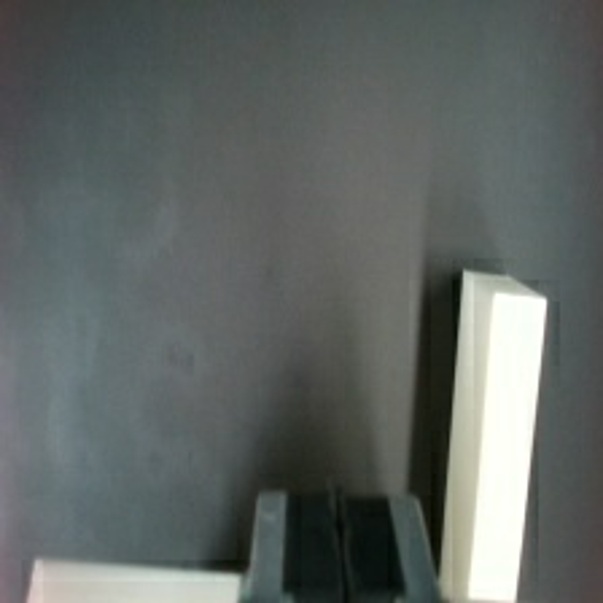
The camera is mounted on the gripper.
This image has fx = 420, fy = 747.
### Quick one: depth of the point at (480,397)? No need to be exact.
About 17 centimeters

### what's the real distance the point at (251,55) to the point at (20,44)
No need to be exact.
About 9 centimeters

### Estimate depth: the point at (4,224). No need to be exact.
About 18 centimeters

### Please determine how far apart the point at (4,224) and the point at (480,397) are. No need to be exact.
About 20 centimeters

